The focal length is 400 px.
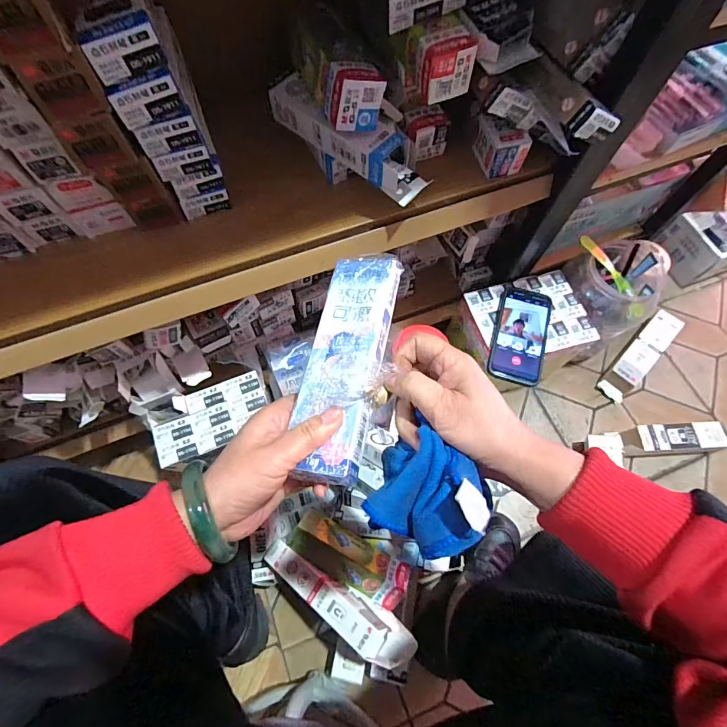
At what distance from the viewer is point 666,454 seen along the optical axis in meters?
0.714

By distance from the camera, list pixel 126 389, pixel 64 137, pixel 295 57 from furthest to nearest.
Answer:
pixel 126 389 → pixel 295 57 → pixel 64 137

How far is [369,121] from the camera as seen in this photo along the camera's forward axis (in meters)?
0.397

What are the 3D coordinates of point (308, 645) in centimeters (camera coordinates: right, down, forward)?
(-8.7, 43.8, 62.4)

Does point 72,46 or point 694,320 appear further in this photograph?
point 694,320

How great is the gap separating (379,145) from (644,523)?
0.389 m

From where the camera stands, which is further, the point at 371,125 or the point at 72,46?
the point at 371,125

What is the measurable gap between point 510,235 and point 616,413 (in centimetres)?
41.3

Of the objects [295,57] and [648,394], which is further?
[648,394]

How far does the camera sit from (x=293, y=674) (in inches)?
24.08

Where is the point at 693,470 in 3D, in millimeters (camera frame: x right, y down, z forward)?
(591, 192, 752)

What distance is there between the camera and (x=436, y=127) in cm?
46.4

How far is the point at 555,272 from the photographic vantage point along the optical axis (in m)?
0.702

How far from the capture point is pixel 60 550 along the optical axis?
23.7 cm

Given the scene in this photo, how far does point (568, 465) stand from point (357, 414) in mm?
146

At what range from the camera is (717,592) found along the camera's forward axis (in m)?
0.232

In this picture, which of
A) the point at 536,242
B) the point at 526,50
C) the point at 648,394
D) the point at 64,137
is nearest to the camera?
the point at 64,137

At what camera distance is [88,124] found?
316 mm

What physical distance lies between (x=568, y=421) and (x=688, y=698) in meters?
0.585

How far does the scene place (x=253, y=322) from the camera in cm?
61.6

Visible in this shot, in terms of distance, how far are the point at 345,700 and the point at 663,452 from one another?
64.3cm

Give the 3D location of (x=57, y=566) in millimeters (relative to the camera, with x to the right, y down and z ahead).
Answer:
(-182, 121, 231)

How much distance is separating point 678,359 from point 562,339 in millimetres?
370
